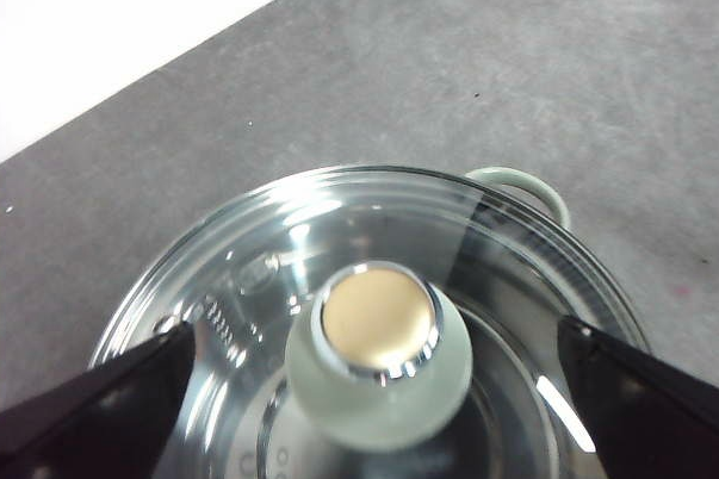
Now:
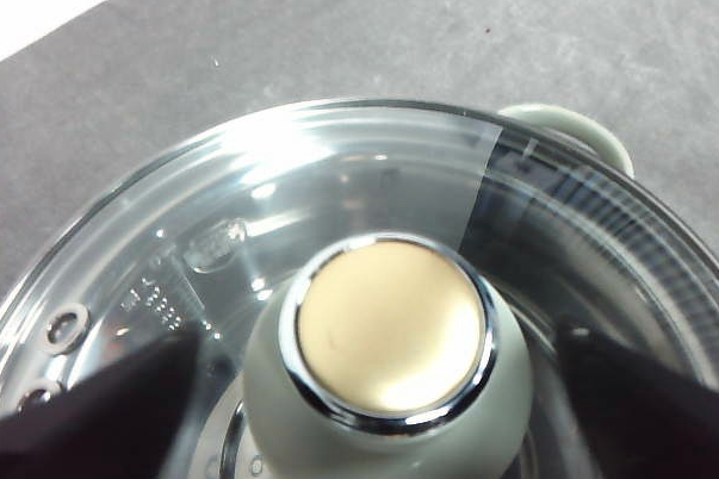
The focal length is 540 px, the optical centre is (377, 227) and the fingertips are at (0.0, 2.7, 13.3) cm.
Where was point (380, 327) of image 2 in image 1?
[372, 319]
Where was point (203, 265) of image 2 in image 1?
[247, 287]
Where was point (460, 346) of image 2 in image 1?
[419, 331]
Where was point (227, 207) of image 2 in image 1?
[268, 244]
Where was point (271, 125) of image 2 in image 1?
[300, 184]
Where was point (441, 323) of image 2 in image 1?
[408, 317]
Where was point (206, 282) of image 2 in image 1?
[252, 298]
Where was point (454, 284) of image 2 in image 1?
[417, 295]
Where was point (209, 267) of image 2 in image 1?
[251, 289]
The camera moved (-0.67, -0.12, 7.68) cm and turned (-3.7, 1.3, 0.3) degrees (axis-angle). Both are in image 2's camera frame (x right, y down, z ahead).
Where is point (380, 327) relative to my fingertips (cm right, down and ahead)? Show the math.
Match in image 1: (372, 319)
Lens distortion: small
With the camera's turn undone = (372, 319) rotated by (3.7, -1.3, -0.3) degrees = (360, 284)
Shift in y = 284 - 327 = -43 px
Pixels from centre = 284 - 227 = 57 px
Depth = (focal length * move down - pixels from centre * move ahead) / shift = (540 * (-0.12) - 57 * 7.68) / (-43) = (-64.8 - 437.76) / (-43) = -502.56 / (-43) = 11.7 cm
Right of the camera = (x - centre x) * depth / focal length = (380 - 377) * 11.7 / 540 = 0.1 cm
Down from the camera = (y - centre y) * depth / focal length = (327 - 227) * 11.7 / 540 = 2.2 cm
From the fingertips = (right, down, depth) - fingertips = (0.1, 2.2, 11.7) - (0.0, 2.7, 13.3) = (0.1, -0.5, -1.6) cm
Between the fingers? maybe
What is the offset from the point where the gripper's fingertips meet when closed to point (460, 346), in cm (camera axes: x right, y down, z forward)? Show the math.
Match in image 1: (419, 331)
Lens distortion: small
With the camera's turn undone = (419, 331) rotated by (3.7, -1.3, -0.3) degrees = (407, 295)
Shift in x = 407 - 460 = -53 px
Pixels from centre = 407 - 377 = 30 px
Depth = (focal length * move right - pixels from centre * move ahead) / shift = (540 * (-0.67) - 30 * 7.68) / (-53) = (-361.8 - 230.4) / (-53) = -592.2 / (-53) = 11.2 cm
Right of the camera = (x - centre x) * depth / focal length = (460 - 377) * 11.2 / 540 = 1.7 cm
Down from the camera = (y - centre y) * depth / focal length = (346 - 227) * 11.2 / 540 = 2.5 cm
From the fingertips = (right, down, depth) - fingertips = (1.7, 2.5, 11.2) - (0.0, 2.7, 13.3) = (1.7, -0.2, -2.1) cm
Between the fingers? yes
